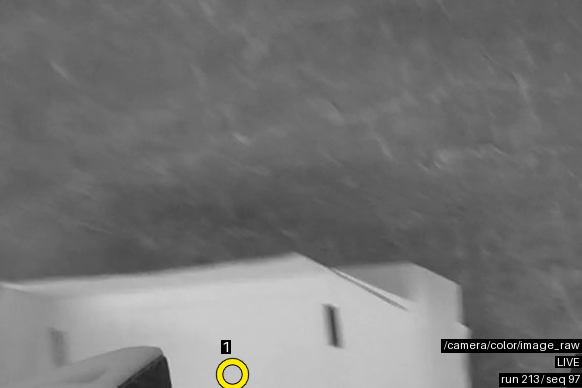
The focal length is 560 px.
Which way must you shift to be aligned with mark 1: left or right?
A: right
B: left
B: left
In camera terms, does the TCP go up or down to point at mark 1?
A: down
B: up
A: down
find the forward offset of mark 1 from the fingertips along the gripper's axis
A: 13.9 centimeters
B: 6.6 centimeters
A: 13.9 centimeters
